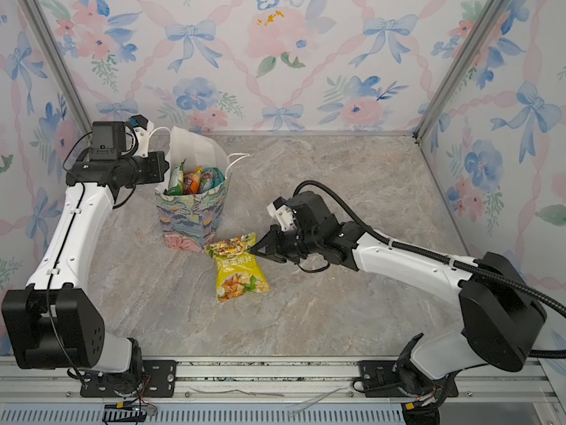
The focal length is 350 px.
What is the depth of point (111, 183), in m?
0.569
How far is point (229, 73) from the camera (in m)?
1.080
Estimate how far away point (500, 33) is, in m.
0.904
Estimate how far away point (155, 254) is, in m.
0.943
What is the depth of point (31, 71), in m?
0.927
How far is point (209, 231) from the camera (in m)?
0.889
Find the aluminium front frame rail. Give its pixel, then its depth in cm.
(212, 391), 74.3 cm
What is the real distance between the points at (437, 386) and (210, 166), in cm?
72.0
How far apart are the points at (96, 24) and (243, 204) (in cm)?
66.0
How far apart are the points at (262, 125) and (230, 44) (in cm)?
33.4
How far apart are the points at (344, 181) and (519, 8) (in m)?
0.611
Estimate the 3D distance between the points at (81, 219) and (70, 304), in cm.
12.8
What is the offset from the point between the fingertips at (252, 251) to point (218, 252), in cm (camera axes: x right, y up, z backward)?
-8.1, -0.2, 0.5
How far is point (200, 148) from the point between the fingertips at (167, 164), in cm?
10.1
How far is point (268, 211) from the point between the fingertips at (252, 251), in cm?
10.3
